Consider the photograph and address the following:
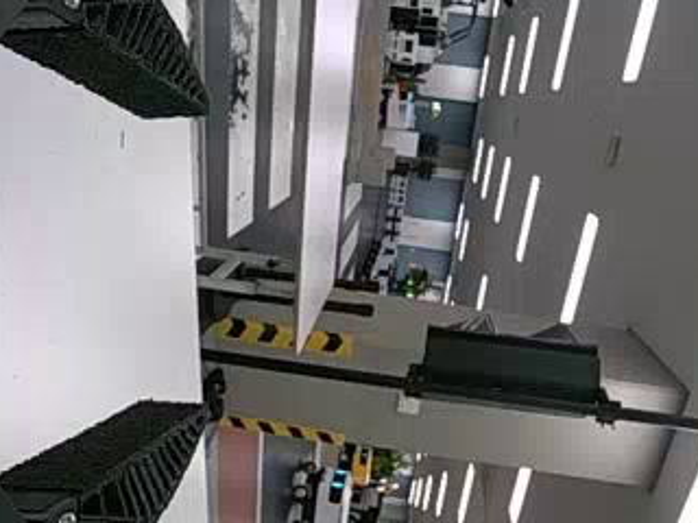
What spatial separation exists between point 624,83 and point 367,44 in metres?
3.646

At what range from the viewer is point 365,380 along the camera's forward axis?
187.9cm

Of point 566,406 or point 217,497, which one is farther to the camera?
point 217,497

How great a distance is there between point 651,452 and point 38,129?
10.605 feet

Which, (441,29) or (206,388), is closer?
(206,388)

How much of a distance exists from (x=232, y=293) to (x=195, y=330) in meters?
2.056

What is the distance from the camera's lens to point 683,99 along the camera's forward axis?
290.7cm

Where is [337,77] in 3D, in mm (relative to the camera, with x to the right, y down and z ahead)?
(-34, -564, 1447)

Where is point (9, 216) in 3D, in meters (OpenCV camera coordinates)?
(-0.250, -0.033, 0.370)

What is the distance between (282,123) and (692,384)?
308.6cm

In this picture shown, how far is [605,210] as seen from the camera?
12.934 feet

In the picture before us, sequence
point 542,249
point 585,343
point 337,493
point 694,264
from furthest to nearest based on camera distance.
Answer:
1. point 337,493
2. point 542,249
3. point 585,343
4. point 694,264

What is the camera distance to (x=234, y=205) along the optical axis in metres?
2.826

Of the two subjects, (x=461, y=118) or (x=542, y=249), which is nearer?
(x=542, y=249)

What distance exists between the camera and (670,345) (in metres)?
2.678

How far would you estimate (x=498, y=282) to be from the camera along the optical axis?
301.55 inches

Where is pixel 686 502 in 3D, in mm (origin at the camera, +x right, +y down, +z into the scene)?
(1763, 1266, 2320)

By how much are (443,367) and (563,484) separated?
2855 mm

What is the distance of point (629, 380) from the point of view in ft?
8.283

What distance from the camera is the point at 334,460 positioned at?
6884 millimetres

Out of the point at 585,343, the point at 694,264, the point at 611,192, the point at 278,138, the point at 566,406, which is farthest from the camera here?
the point at 611,192

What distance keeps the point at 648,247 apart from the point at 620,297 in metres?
0.483

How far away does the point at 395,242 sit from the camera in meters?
13.279
